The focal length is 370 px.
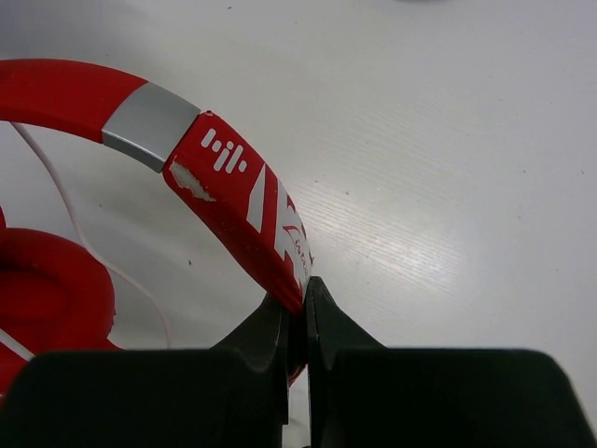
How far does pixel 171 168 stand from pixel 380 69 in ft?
1.029

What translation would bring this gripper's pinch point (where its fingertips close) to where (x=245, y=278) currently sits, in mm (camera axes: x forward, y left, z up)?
(193, 53, -25)

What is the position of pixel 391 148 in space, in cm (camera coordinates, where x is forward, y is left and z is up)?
(34.5, -8.1, 7.5)

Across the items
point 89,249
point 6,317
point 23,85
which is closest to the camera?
point 23,85

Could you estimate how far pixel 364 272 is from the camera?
34.3 cm

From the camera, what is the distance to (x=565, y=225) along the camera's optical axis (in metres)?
0.346

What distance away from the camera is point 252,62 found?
34.5 cm

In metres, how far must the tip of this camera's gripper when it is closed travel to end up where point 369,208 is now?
0.209

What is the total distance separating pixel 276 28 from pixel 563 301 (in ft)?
1.234

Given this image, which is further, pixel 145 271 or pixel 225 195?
pixel 145 271

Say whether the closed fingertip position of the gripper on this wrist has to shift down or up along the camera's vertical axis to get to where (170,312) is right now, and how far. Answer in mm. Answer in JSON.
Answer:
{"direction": "down", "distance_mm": 56}

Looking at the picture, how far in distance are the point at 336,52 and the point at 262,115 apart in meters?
0.092

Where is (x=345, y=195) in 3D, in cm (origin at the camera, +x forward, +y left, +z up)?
(34.4, -3.8, 3.1)

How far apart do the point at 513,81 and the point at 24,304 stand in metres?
0.410

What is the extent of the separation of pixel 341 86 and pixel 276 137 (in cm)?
7.9

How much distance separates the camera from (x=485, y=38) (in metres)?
0.347

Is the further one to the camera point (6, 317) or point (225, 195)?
point (6, 317)

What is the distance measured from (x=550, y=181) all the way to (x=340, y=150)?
0.203 m

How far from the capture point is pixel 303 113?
0.344m

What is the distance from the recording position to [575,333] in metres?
0.344

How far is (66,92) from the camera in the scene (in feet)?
0.270

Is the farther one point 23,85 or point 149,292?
point 149,292

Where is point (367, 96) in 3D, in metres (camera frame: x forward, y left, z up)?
(0.345, -0.058, 0.125)

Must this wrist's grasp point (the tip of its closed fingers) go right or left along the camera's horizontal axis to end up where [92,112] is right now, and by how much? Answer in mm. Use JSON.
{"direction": "left", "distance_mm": 44}

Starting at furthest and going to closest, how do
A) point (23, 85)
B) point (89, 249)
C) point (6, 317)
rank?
point (89, 249)
point (6, 317)
point (23, 85)

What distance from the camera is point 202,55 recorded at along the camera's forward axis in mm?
344

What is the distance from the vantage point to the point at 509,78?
34.7cm
